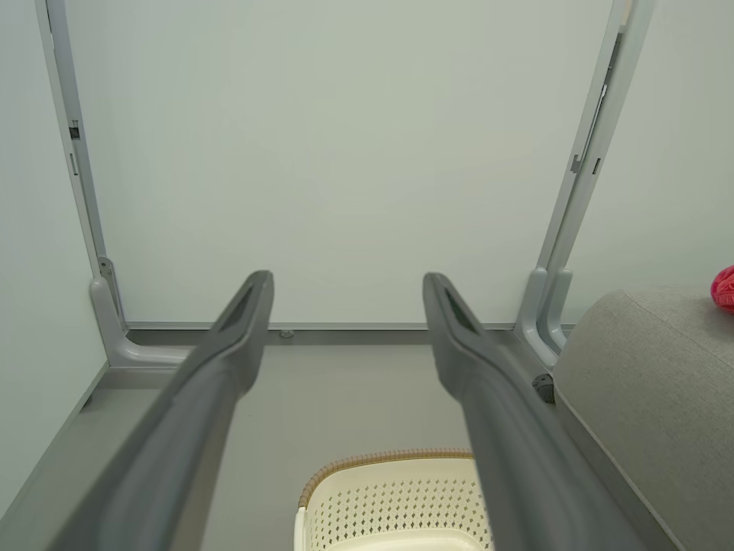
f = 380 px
- Which of point [353, 279] and point [449, 60] is at the greater distance from the camera?
- Point [353, 279] is further.
- How do point [517, 181] and point [361, 85] compare, which is closer to the camera?
- Point [361, 85] is closest.
- Depth reading at point [327, 441]? Roughly is fine.
- The camera is 27 inches from point [327, 441].
- How far is point [102, 411] from me, looking through this camera? Roughly is fine.
- Close to 27 inches.
- What is the Euclidean distance between point [449, 60] and point [517, 181]? Roughly is fine.
- I get 11 inches.
- What's the camera's distance to point [392, 134]? Roughly is fine.
- Depth: 28 inches.
- I need the actual distance from point [102, 411] to point [327, 441], not the on-screen one. Roughly is fine.
- Roughly 17 inches in a straight line.
